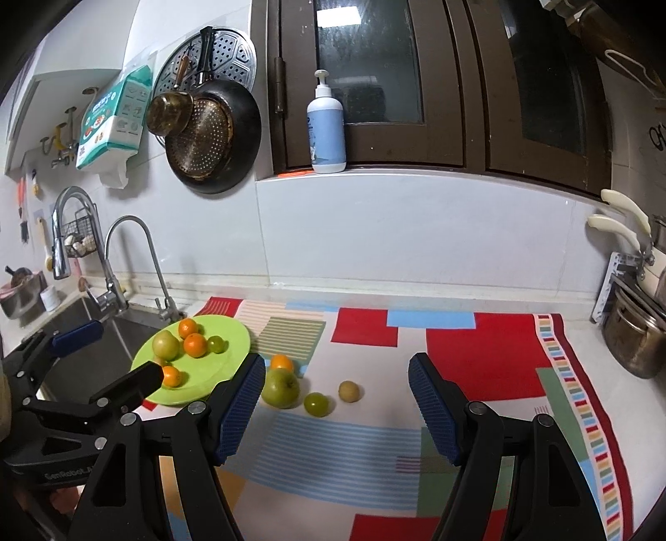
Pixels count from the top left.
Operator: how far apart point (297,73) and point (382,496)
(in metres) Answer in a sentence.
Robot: A string stretched from point (297,73) to point (382,496) would measure 0.645 metres.
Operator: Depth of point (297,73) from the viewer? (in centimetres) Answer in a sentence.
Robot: Seen from the camera, point (297,73) lies at a depth of 36.3 centimetres.
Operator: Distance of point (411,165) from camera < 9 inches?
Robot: No.
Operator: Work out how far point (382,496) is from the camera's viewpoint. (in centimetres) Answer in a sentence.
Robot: The range from the camera to point (382,496) is 17.9 centimetres.
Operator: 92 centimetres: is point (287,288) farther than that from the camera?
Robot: No.
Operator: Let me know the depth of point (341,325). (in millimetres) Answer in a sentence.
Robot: Point (341,325) is at a depth of 434 millimetres.
